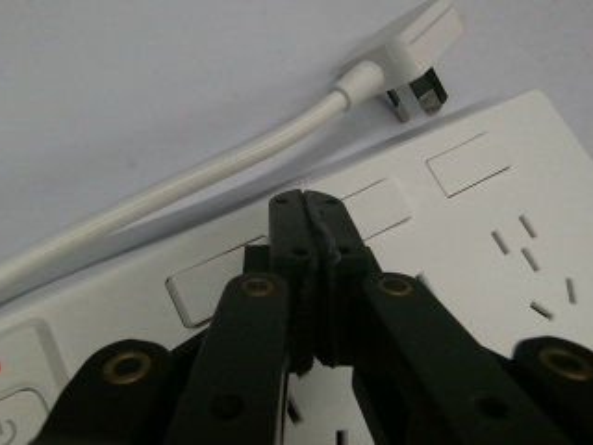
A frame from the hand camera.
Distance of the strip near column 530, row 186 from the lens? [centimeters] 13.6 centimeters
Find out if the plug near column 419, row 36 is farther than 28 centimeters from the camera no
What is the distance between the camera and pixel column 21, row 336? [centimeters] 8.8 centimeters
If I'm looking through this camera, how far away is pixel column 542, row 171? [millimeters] 139 millimeters
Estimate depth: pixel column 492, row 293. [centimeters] 12.2 centimeters
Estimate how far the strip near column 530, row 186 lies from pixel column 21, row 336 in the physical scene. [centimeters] 15.3 centimeters
